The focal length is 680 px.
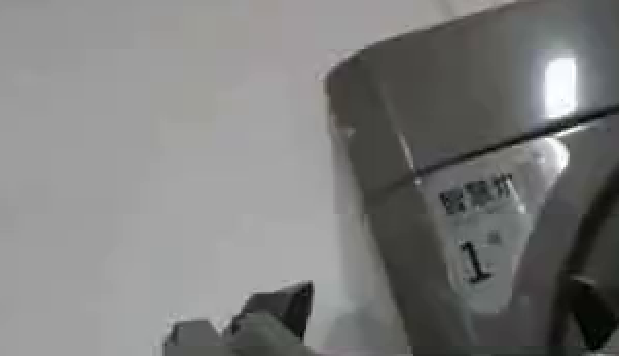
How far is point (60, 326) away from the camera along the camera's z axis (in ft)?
4.17

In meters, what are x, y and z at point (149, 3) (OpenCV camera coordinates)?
(-0.362, -0.406, 1.610)

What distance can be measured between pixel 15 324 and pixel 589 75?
3.552 ft

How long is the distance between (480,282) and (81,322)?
3.096 ft

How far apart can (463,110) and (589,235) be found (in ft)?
0.48

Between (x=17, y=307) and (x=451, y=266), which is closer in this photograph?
(x=451, y=266)

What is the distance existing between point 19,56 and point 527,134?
4.243 feet

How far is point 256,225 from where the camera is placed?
4.434ft

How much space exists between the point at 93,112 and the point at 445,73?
105.7cm

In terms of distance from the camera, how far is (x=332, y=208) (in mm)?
1366

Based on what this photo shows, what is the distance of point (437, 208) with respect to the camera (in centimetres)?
53.4

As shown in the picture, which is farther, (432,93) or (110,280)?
(110,280)

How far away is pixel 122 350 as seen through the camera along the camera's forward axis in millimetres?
1250

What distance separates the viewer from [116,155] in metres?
1.43

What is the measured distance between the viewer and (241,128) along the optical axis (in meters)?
1.45

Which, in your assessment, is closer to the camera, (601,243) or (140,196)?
(601,243)

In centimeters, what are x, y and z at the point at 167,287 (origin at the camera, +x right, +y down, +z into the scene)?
(-25.0, 19.5, 130.0)

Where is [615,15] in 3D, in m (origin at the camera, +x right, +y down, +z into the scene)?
(0.289, -0.153, 0.597)

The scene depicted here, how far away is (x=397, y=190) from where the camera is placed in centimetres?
55.1

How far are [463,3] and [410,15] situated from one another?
0.14 m

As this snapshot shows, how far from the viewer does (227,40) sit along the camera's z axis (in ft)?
5.11
